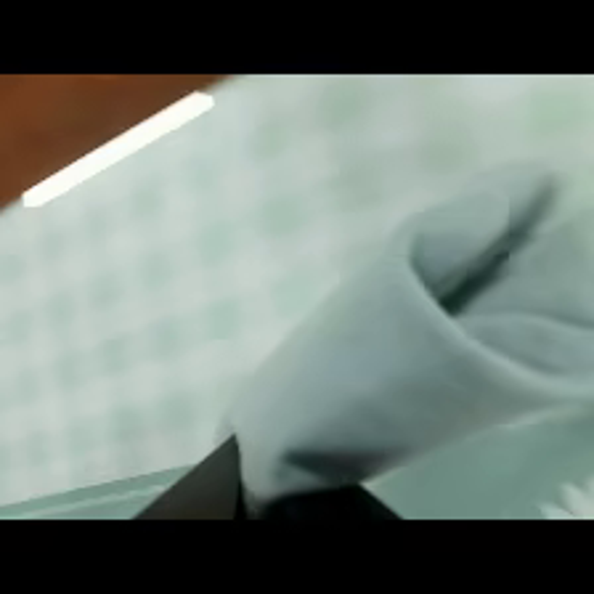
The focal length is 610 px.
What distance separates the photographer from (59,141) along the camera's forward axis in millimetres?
698

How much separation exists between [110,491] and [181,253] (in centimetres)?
29.2

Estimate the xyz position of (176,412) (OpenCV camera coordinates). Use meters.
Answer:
(-0.087, 0.088, 0.652)

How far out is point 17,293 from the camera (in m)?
0.786

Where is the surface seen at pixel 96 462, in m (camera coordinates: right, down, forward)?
(-0.189, 0.156, 0.714)

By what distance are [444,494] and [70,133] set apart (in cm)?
54.4

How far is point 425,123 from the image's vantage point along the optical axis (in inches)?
19.88

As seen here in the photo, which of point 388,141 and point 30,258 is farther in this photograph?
point 30,258

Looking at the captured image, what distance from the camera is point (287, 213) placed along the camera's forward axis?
22.79 inches

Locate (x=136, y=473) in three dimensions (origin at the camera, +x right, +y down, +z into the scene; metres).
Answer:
(-0.136, 0.161, 0.681)

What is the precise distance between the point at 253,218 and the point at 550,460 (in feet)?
1.106

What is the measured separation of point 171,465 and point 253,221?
0.901ft

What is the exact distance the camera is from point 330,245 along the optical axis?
0.557 m

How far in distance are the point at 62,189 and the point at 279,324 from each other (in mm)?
344

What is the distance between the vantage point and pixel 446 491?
0.508 meters

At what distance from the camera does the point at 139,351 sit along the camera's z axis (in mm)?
674

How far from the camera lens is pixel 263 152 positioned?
591 mm

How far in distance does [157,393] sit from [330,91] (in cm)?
35.4

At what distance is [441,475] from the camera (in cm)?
50.9

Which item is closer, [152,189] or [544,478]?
[544,478]

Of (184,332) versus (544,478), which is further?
(184,332)
